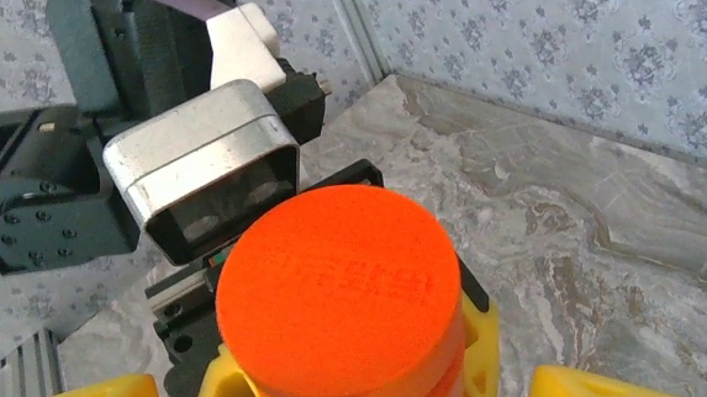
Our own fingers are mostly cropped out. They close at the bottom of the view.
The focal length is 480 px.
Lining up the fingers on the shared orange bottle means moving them 0 centimeters to the left and 2 centimeters up.
